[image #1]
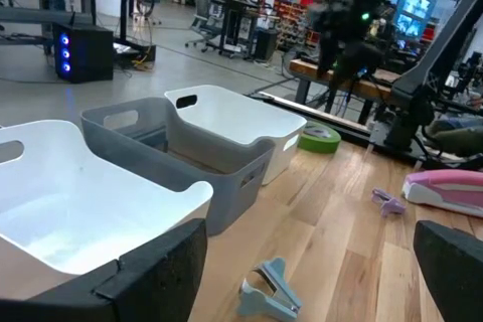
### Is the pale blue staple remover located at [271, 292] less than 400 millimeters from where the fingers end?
yes

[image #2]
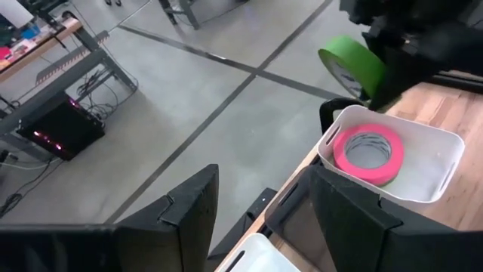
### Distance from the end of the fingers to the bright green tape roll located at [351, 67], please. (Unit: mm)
221 millimeters

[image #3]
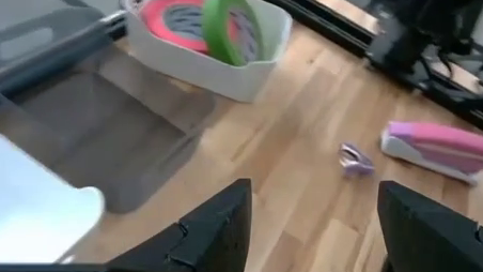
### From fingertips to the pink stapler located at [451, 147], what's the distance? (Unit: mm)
438 millimeters

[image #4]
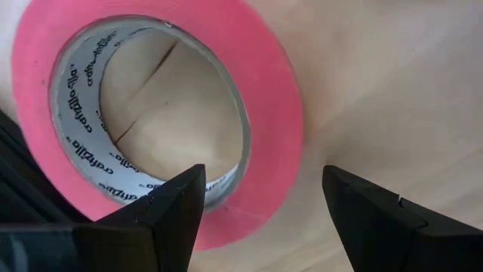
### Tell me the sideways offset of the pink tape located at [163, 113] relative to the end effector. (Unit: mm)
left: 49 millimeters

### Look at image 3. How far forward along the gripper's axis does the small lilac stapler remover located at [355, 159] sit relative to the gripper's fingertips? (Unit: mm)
338 millimeters

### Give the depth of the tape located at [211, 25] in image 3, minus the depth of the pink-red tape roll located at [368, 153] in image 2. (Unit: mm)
-68 millimeters

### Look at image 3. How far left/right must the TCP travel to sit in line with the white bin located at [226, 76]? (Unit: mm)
left: 85 millimeters

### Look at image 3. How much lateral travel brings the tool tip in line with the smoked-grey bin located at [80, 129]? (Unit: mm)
left: 233 millimeters

